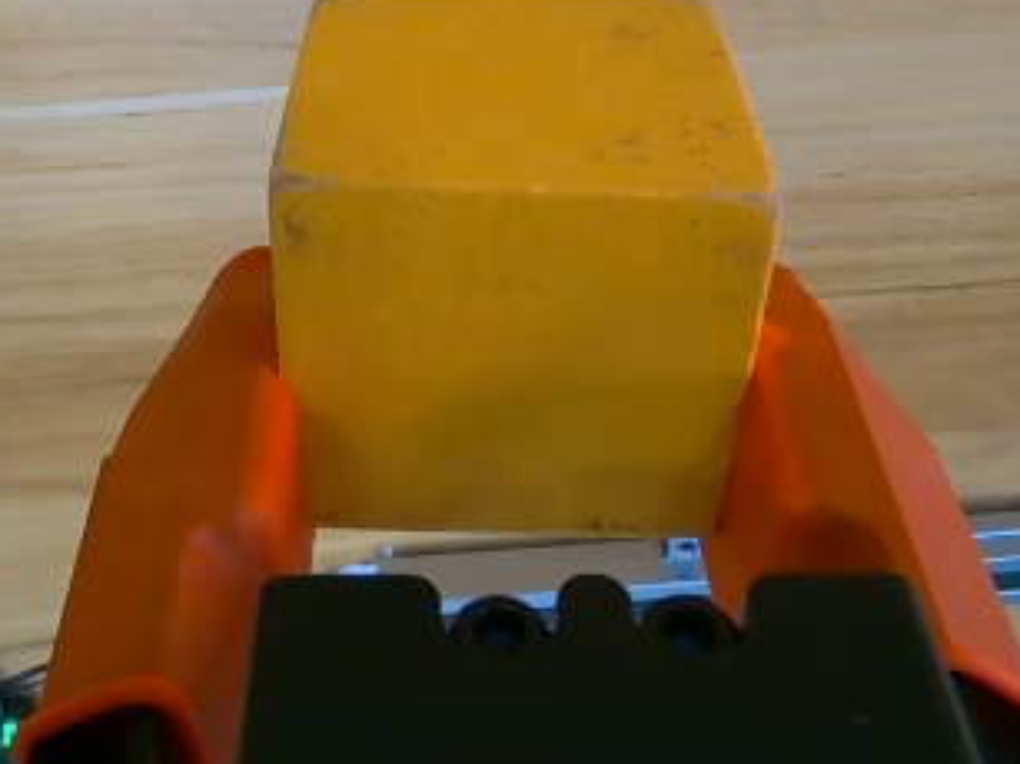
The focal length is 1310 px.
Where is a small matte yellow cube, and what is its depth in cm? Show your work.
Pixel: (523, 194)
Endpoints: (272, 256), (767, 266)
Size in pixels = sqrt((767 - 272)^2 + (266 - 256)^2) = 495 px
Real size ≈ 4.2 cm
Depth = focal length * real size / size in pixels = 1310 * 4.2 / 495 = 11.1 cm
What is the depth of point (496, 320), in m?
0.115
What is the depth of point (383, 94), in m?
0.118
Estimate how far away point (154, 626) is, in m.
0.093
